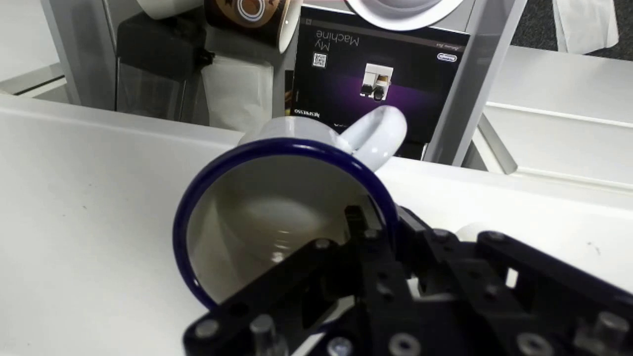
am i right that point x=554, y=274 is further from camera than point x=198, y=234
Write 1 for yes and 0 for no. -> 0
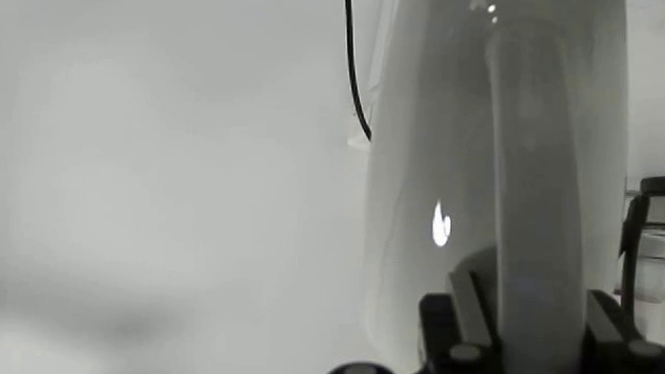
am i right that point x=291, y=240 is further from camera than point x=455, y=262
Write 1 for yes and 0 for no. -> 1
